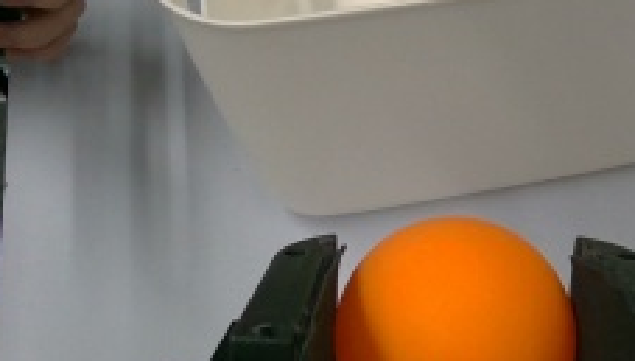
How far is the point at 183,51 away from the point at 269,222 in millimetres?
131

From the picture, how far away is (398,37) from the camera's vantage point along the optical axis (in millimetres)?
193

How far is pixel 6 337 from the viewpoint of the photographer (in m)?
0.310

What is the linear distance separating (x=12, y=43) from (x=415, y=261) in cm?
30.9

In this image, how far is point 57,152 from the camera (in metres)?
0.362

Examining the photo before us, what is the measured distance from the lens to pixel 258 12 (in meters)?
0.358

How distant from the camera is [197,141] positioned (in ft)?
1.154

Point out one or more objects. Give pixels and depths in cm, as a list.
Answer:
- bin (502, 57): 20.7 cm
- orange ping-pong ball (454, 334): 7.8 cm

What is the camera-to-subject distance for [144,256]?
32.1 centimetres

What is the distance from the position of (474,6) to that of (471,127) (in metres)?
0.069

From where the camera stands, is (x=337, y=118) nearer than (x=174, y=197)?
Yes

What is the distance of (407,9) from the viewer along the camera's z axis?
18.3 cm

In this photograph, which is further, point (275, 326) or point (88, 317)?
point (88, 317)

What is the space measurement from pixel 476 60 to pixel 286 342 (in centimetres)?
15.9

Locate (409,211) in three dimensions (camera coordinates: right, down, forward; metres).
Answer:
(0.048, 0.016, 0.309)

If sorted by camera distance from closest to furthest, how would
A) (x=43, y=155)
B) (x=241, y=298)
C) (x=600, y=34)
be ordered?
1. (x=600, y=34)
2. (x=241, y=298)
3. (x=43, y=155)

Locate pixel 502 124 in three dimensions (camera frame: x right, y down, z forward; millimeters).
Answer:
(76, -23, 245)

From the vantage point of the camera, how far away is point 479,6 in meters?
0.184
